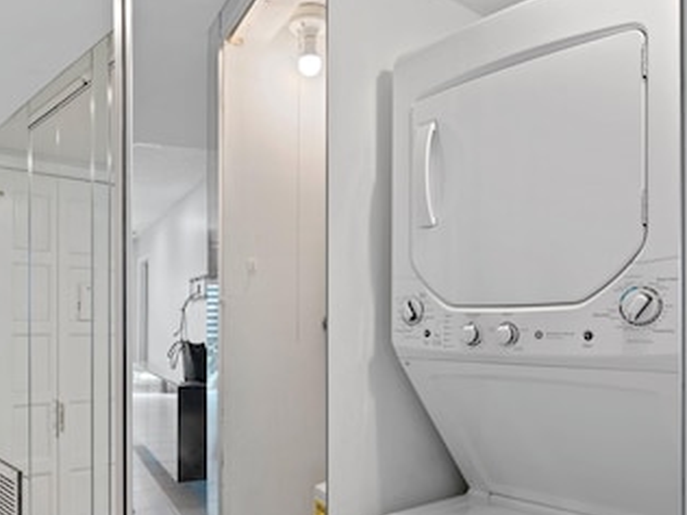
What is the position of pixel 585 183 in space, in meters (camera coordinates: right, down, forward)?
(0.42, -0.13, 1.25)

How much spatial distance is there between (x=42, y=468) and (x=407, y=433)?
68.5 inches

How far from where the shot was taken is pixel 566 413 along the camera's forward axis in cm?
133

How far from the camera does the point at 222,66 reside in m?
1.41

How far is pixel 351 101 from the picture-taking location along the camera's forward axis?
1.62 metres

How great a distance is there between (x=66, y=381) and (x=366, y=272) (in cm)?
155

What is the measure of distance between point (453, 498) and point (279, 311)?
656 mm

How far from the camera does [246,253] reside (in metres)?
1.44

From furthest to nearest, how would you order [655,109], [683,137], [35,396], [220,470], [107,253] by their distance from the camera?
[35,396]
[107,253]
[220,470]
[655,109]
[683,137]

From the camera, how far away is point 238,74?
1.44 metres

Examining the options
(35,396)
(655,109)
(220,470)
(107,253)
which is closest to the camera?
(655,109)

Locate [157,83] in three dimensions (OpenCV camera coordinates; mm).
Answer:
(-360, -331, 1299)

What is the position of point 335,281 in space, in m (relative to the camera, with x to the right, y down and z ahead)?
(-0.02, 0.06, 1.57)

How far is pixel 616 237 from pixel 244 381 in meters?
0.77

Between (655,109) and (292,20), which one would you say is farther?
(292,20)

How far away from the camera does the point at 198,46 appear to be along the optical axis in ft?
4.56

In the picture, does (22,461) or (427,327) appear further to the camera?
(22,461)

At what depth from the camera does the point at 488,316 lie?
4.50 ft

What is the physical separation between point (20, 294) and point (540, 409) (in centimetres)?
244

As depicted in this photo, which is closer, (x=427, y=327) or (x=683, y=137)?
(x=683, y=137)

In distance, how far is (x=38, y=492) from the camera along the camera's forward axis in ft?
8.64

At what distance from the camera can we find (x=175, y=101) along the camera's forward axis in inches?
52.2

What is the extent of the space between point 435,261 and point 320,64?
0.52 meters
